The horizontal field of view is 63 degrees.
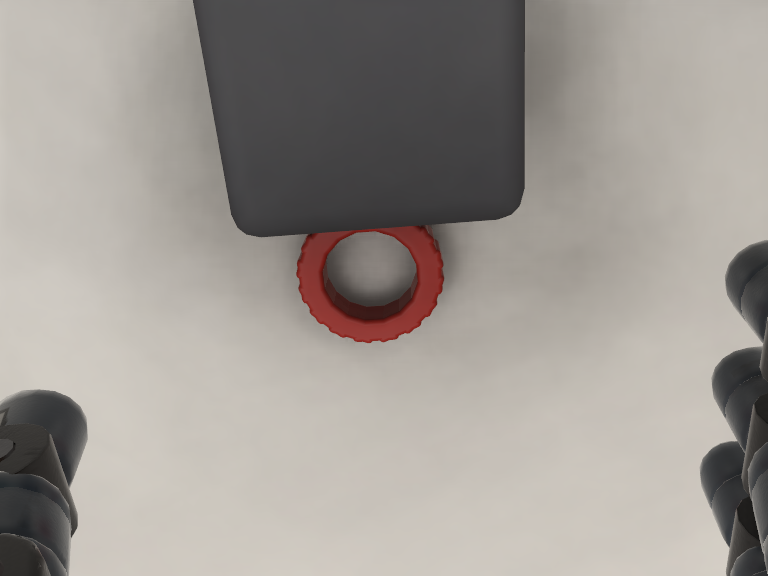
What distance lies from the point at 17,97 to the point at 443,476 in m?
0.176

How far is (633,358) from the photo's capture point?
202 millimetres

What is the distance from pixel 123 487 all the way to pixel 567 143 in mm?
189

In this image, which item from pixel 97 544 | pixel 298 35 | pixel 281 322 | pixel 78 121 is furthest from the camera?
pixel 97 544

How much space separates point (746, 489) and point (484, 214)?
0.224 feet

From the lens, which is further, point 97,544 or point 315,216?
point 97,544

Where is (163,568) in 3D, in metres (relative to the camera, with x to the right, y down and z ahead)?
(-0.084, 0.106, 0.238)

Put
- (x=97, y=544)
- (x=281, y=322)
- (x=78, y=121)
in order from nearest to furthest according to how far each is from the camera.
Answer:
(x=78, y=121) < (x=281, y=322) < (x=97, y=544)

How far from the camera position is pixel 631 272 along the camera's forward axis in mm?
190

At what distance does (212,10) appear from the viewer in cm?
11.0

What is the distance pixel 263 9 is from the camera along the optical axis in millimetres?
109

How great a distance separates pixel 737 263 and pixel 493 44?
0.061m

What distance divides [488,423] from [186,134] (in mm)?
132

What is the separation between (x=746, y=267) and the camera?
11.5 centimetres

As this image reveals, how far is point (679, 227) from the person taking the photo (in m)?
0.185

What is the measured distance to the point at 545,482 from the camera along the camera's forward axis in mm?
221

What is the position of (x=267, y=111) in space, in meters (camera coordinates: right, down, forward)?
(-0.021, -0.033, 0.116)

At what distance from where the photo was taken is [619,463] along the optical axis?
0.712 ft

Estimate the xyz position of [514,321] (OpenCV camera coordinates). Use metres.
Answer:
(0.041, 0.011, 0.197)

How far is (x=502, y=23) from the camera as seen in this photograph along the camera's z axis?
0.110 metres

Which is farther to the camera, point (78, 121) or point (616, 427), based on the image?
point (616, 427)

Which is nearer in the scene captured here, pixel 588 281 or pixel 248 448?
pixel 588 281

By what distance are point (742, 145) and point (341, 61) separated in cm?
12.5
